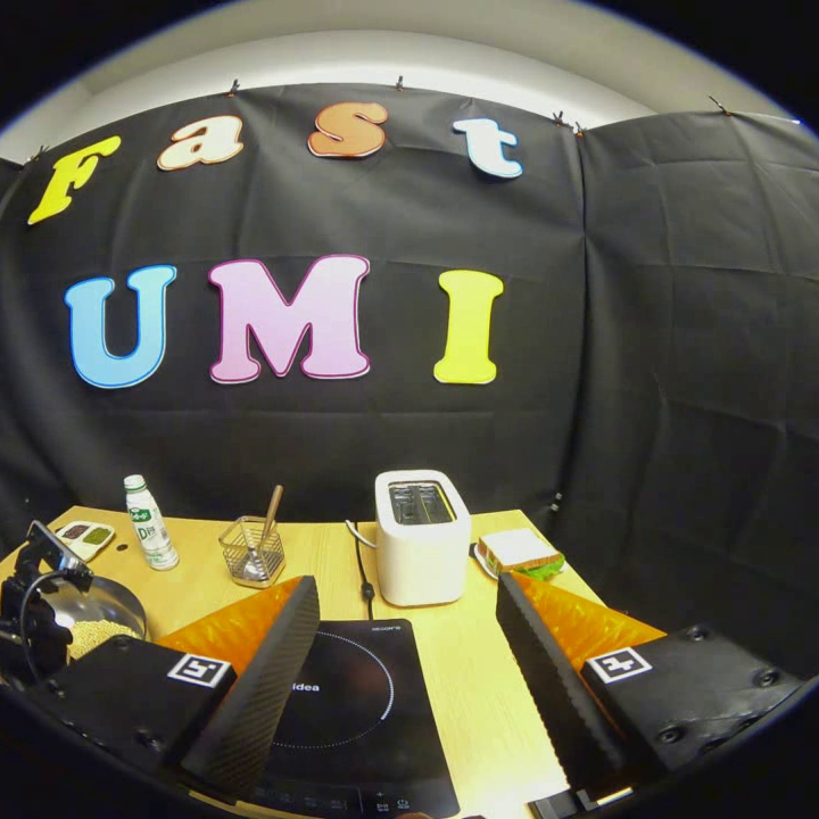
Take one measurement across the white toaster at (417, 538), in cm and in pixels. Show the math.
Real span ≈ 12.1 cm
Opposite edges: (378, 538), (470, 538)
Span in pixels = 470 - 378 = 92 px
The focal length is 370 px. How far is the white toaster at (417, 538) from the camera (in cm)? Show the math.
Depth = focal length * real span / span in pixels = 370 * 12.1 / 92 = 48.7 cm
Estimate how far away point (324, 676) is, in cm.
30.3
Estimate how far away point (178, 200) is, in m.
0.641
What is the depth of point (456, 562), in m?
0.468
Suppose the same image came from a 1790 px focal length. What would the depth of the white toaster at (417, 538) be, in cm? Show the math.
Depth = focal length * real span / span in pixels = 1790 * 12.1 / 92 = 235.4 cm
